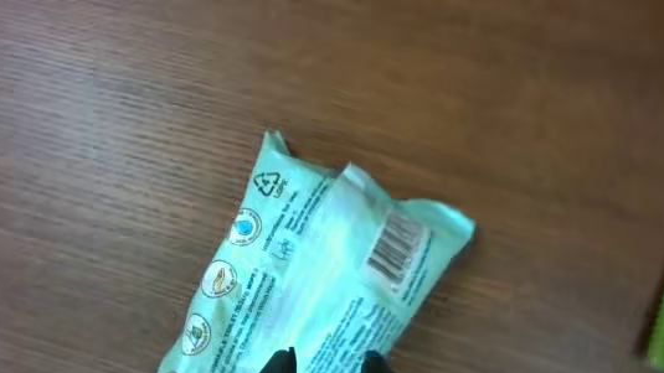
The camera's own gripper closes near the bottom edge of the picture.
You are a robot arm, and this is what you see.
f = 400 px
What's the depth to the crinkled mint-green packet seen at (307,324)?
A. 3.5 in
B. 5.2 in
B
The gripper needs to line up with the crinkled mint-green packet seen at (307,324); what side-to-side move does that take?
left: 0.3 in
